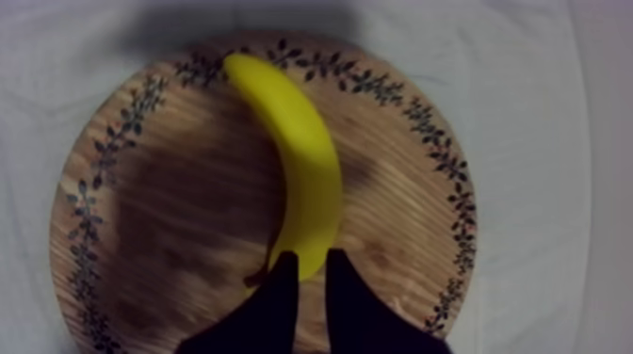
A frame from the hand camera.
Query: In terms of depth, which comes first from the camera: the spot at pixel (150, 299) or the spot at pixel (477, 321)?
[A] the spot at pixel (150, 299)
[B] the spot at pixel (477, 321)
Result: A
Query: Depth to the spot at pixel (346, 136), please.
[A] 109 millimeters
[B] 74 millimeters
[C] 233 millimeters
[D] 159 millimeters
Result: C
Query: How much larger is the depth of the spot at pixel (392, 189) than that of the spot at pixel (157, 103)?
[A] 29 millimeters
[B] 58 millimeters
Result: B
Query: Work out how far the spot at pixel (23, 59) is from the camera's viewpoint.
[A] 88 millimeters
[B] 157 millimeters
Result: B
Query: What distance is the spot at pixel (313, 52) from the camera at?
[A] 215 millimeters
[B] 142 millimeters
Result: A
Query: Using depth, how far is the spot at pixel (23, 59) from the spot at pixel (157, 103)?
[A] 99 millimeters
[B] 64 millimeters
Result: A
